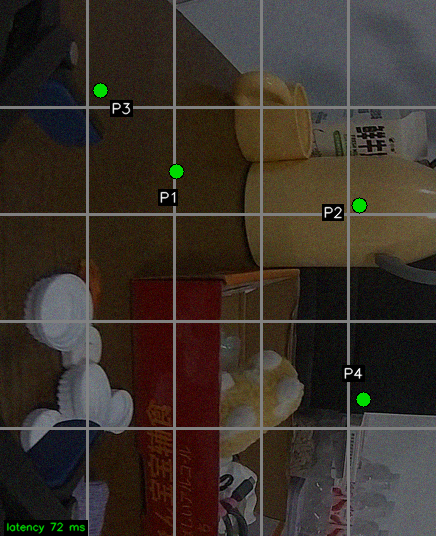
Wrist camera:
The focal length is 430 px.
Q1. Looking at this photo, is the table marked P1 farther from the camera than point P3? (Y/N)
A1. Y.

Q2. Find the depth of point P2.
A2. 18.5 inches.

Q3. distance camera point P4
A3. 23.7 inches.

